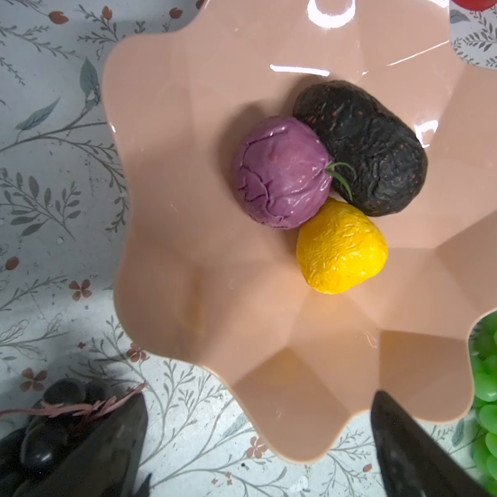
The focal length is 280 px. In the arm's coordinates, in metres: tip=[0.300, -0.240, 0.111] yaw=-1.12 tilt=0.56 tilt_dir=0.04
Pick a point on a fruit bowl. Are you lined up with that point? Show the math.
Fruit bowl: at (217, 302)
Spot straight below the gripper: (230, 359)
Gap right in the image ~ -0.005 m
Gap up in the image ~ 0.025 m
Image right, in the arm's axes = (cos(yaw), sin(yaw)) = (cos(-1.12), sin(-1.12)) = (0.436, -0.900)
Image up, in the arm's axes = (-sin(yaw), cos(yaw)) = (0.900, 0.436)
Move = gap right * image right + gap up * image up = -0.005 * (0.436, -0.900) + 0.025 * (0.900, 0.436) = (0.020, 0.015) m
Goal = tip + move = (0.300, -0.240) + (0.020, 0.015) = (0.320, -0.225) m
Distance to move = sqrt(0.020**2 + 0.015**2) = 0.025 m
Lined up (within 0.02 m)? 0.025 >= 0.02, so no
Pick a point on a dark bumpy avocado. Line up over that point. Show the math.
Dark bumpy avocado: at (369, 140)
Spot straight below the gripper: (230, 359)
Gap right in the image ~ 0.074 m
Gap up in the image ~ 0.107 m
Image right, in the arm's axes = (cos(yaw), sin(yaw)) = (cos(-1.12), sin(-1.12)) = (0.436, -0.900)
Image up, in the arm's axes = (-sin(yaw), cos(yaw)) = (0.900, 0.436)
Move = gap right * image right + gap up * image up = 0.074 * (0.436, -0.900) + 0.107 * (0.900, 0.436) = (0.129, -0.020) m
Goal = tip + move = (0.300, -0.240) + (0.129, -0.020) = (0.429, -0.260) m
Distance to move = sqrt(0.129**2 + (-0.020)**2) = 0.131 m
Lined up before moving (within 0.02 m)? 0.131 >= 0.02, so no
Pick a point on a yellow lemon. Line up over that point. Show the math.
Yellow lemon: at (341, 245)
Spot straight below the gripper: (230, 359)
Gap right in the image ~ 0.061 m
Gap up in the image ~ 0.054 m
Image right, in the arm's axes = (cos(yaw), sin(yaw)) = (cos(-1.12), sin(-1.12)) = (0.436, -0.900)
Image up, in the arm's axes = (-sin(yaw), cos(yaw)) = (0.900, 0.436)
Move = gap right * image right + gap up * image up = 0.061 * (0.436, -0.900) + 0.054 * (0.900, 0.436) = (0.075, -0.031) m
Goal = tip + move = (0.300, -0.240) + (0.075, -0.031) = (0.375, -0.271) m
Distance to move = sqrt(0.075**2 + (-0.031)**2) = 0.081 m
Lined up before moving (within 0.02 m)? 0.081 >= 0.02, so no
